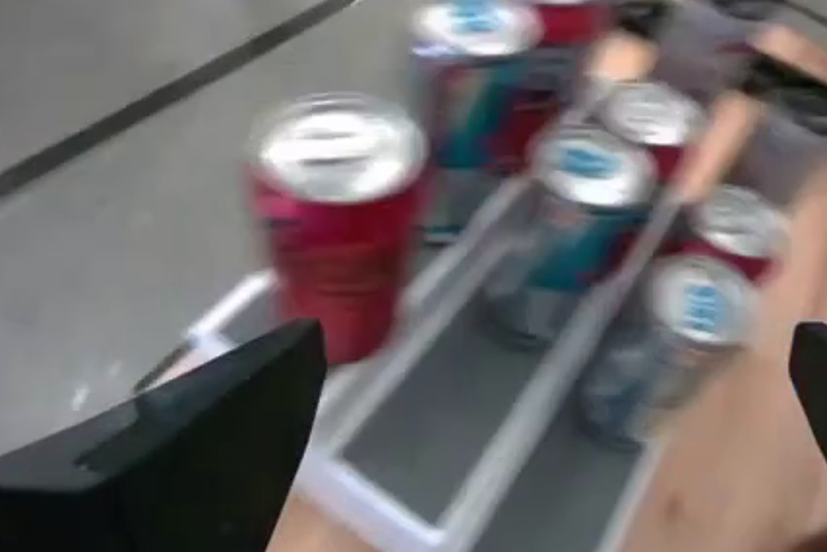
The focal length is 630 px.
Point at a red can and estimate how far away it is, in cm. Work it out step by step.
Pixel: (736, 221)
Edges: (694, 207), (781, 250)
Apparent span = √((781 − 694)² + (250 − 207)²) = 97 px
Actual span ≈ 5.2 cm
Depth = focal length × actual span / apparent span = 630 × 5.2 / 97 = 33.8 cm
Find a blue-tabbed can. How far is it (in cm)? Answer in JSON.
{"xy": [649, 370], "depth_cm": 31.2}
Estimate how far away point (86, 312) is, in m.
1.263
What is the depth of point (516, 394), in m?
0.353
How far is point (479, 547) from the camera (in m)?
0.337
